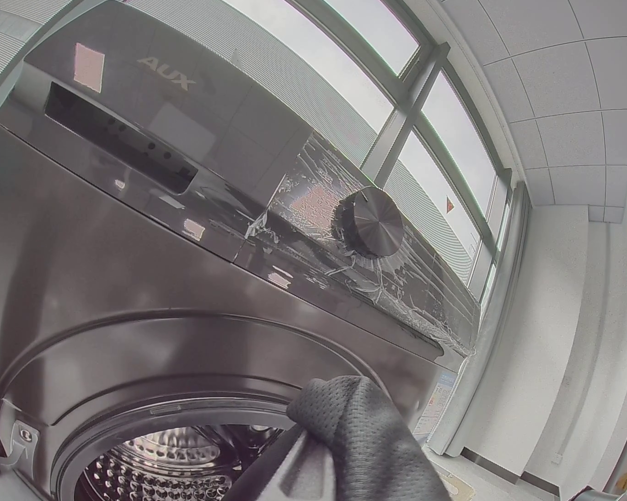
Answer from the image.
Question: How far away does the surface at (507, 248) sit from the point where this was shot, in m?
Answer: About 1.824 meters.

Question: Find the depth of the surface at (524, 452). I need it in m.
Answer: About 1.014 meters.

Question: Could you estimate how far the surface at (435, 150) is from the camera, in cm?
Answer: About 141.6 centimeters.

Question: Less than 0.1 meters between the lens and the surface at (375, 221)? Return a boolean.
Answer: False

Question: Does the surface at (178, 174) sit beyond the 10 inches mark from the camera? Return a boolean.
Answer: False

